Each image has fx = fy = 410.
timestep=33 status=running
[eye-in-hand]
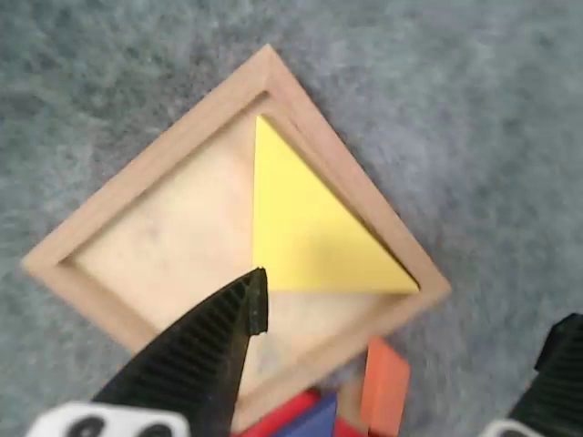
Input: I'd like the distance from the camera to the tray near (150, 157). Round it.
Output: Looks like 15 centimetres.
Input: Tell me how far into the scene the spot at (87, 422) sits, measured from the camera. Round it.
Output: It's about 7 centimetres away.
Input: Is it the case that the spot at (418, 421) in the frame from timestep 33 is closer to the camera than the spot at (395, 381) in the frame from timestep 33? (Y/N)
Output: N
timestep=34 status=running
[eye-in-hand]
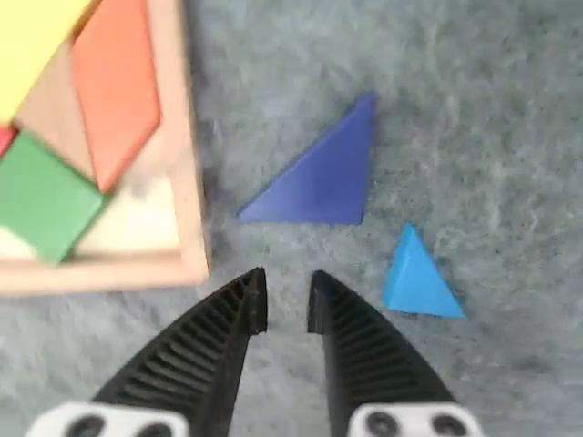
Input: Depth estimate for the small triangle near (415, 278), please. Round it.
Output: Close to 16 centimetres.
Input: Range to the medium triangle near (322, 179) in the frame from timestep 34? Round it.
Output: I'd estimate 15 centimetres.
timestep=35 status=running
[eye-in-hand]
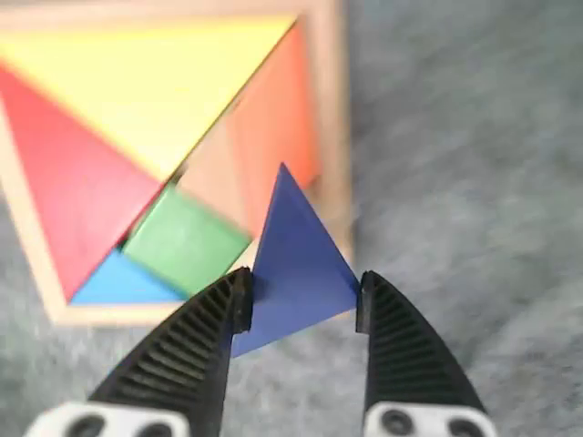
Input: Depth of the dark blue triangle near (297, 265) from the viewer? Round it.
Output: Approximately 12 centimetres.
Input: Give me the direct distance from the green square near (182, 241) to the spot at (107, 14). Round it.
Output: About 8 centimetres.
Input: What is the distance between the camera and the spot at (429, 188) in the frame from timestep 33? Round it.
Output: 17 centimetres, roughly.
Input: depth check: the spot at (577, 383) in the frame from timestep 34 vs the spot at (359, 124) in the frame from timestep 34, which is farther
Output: It's the spot at (577, 383) in the frame from timestep 34.
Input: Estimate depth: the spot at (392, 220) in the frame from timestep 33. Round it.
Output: I'd say 16 centimetres.
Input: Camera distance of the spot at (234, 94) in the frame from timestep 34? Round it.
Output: The camera is 15 centimetres from the spot at (234, 94) in the frame from timestep 34.
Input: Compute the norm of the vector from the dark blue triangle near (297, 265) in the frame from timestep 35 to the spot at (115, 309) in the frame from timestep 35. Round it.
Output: Around 9 centimetres, point to point.
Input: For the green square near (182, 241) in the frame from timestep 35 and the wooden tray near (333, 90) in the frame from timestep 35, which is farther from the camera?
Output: The green square is the more distant one.
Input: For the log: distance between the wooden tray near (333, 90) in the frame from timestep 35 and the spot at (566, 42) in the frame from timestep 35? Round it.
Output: About 8 centimetres, straight-line.
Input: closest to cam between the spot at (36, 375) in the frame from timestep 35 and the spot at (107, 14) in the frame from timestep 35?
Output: That would be the spot at (107, 14) in the frame from timestep 35.
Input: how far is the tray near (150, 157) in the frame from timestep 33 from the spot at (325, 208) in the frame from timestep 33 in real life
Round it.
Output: That's roughly 7 centimetres.
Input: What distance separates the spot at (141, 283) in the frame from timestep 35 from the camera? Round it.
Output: It's about 16 centimetres away.
